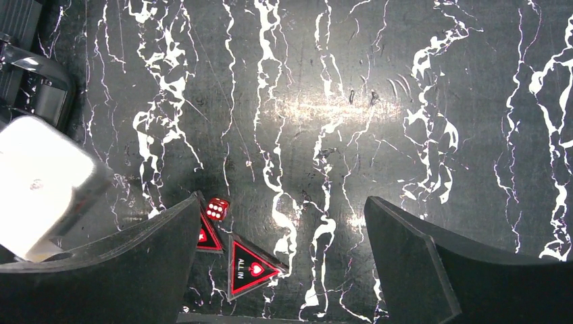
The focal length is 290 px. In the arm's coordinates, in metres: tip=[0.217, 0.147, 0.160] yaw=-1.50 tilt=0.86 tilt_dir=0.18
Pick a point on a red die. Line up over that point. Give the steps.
Red die: at (217, 207)
Going straight down, the gripper lands at: (295, 179)
Offset right in the picture ≈ -0.074 m
Offset up in the picture ≈ -0.026 m
Picture right, in the arm's axes = (cos(yaw), sin(yaw)) = (cos(-1.50), sin(-1.50)) = (0.071, -0.997)
Picture up, in the arm's axes = (-sin(yaw), cos(yaw)) = (0.997, 0.071)
Move = offset right * picture right + offset up * picture up = -0.074 * (0.071, -0.997) + (-0.026) * (0.997, 0.071) = (-0.031, 0.072) m
New position = tip + move = (0.217, 0.147) + (-0.031, 0.072) = (0.186, 0.219) m
Distance to move = sqrt((-0.031)^2 + 0.072^2) = 0.078 m
Lined up to begin with (within 0.02 m)? 0.078 >= 0.02, so no
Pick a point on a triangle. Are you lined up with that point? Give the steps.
Triangle: at (255, 266)
Going straight down, the gripper lands at: (295, 179)
Offset right in the picture ≈ -0.040 m
Offset up in the picture ≈ -0.088 m
Picture right, in the arm's axes = (cos(yaw), sin(yaw)) = (cos(-1.50), sin(-1.50)) = (0.071, -0.997)
Picture up, in the arm's axes = (-sin(yaw), cos(yaw)) = (0.997, 0.071)
Move = offset right * picture right + offset up * picture up = -0.040 * (0.071, -0.997) + (-0.088) * (0.997, 0.071) = (-0.091, 0.034) m
New position = tip + move = (0.217, 0.147) + (-0.091, 0.034) = (0.126, 0.181) m
Distance to move = sqrt((-0.091)^2 + 0.034^2) = 0.097 m
Lined up (within 0.02 m)? 0.097 >= 0.02, so no
